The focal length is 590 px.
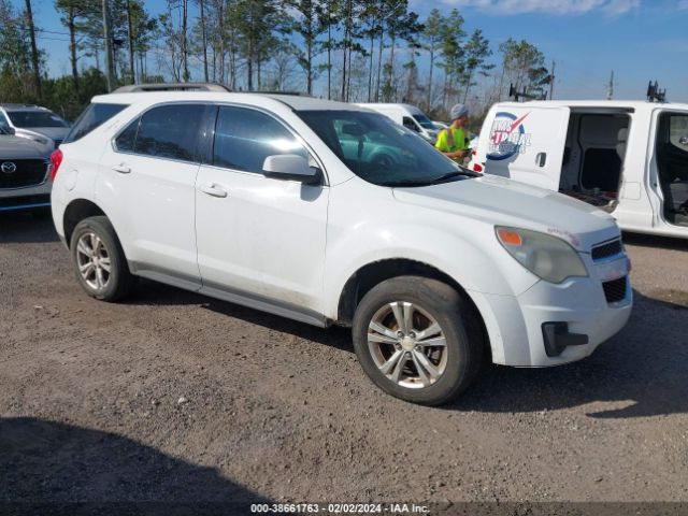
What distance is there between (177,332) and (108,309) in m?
0.89

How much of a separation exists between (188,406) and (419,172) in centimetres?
221

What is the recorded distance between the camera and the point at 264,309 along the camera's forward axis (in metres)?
4.15

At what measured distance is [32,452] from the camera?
9.88 feet

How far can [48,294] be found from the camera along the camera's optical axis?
549 centimetres

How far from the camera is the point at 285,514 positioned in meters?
2.61

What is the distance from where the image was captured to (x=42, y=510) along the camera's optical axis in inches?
101

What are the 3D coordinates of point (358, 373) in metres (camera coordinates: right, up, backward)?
(0.10, -0.78, -3.99)

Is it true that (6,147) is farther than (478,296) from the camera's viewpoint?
Yes

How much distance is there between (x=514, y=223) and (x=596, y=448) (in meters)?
1.29

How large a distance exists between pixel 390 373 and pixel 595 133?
23.0 ft

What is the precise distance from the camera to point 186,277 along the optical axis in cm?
455

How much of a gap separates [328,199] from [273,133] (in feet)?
2.35

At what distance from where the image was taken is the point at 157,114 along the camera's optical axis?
4746mm

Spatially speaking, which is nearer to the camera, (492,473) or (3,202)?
(492,473)

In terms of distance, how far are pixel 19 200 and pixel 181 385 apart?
5.83 meters

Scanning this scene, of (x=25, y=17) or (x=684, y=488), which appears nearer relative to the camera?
(x=684, y=488)

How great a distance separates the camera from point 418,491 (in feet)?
9.13

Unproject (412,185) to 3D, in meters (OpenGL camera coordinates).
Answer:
(0.44, 0.47, -3.87)

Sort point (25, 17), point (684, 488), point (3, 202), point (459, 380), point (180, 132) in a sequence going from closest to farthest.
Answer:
1. point (684, 488)
2. point (459, 380)
3. point (180, 132)
4. point (3, 202)
5. point (25, 17)

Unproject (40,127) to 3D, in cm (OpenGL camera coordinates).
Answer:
(-728, 313, -1423)

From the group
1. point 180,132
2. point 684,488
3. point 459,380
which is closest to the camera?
point 684,488

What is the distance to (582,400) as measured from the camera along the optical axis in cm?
366
